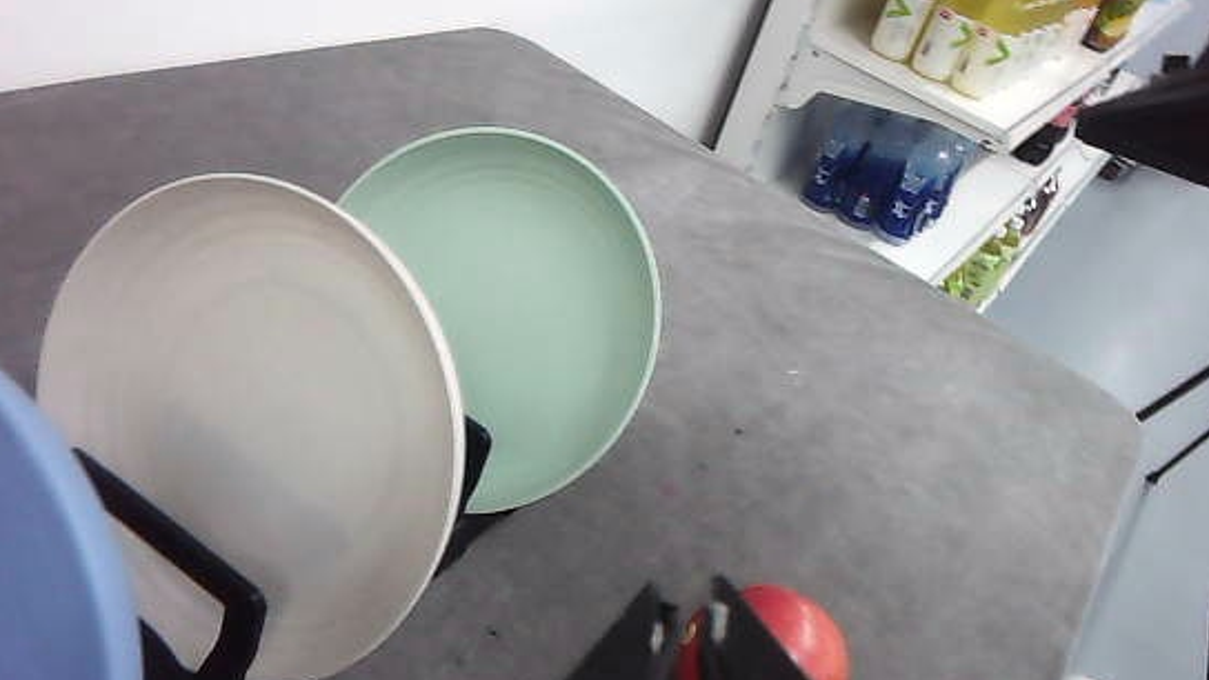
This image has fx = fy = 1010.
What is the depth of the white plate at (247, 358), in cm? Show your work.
Actual size ≈ 19.9 cm
Edge pixels: (129, 209), (417, 599)
Size in pixels = sqrt((417 - 129)^2 + (599 - 209)^2) = 485 px
Distance = focal length * actual size / size in pixels = 1010 * 19.9 / 485 = 41.4 cm
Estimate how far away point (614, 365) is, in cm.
52.0
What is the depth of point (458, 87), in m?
0.97
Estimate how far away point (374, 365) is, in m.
0.41
